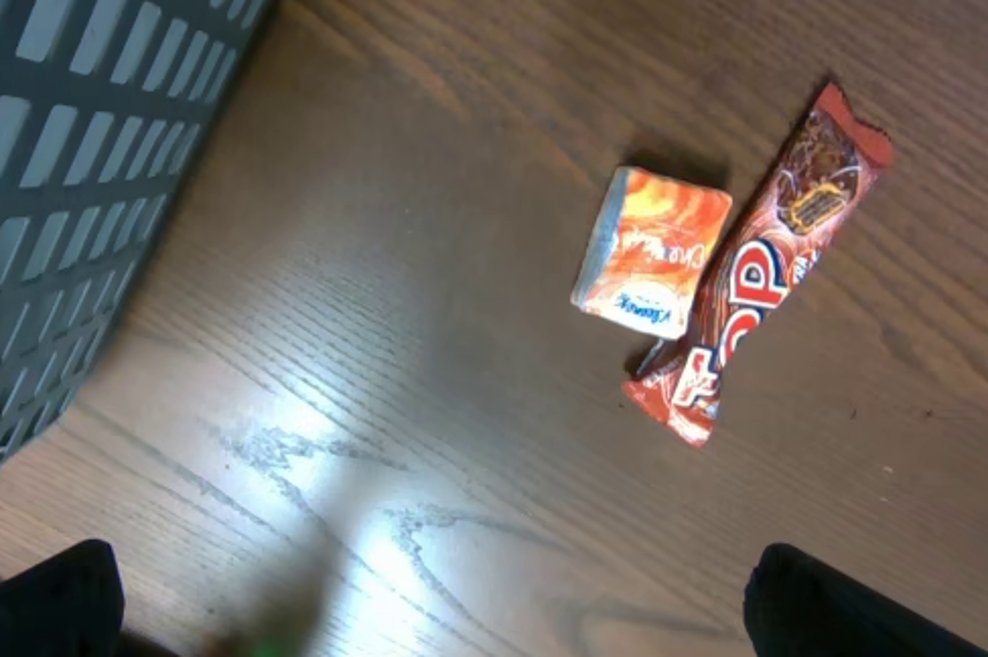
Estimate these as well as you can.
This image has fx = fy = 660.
Q: How distant is the orange packet at (x=660, y=217) from the gripper fingertips?
A: 10 inches
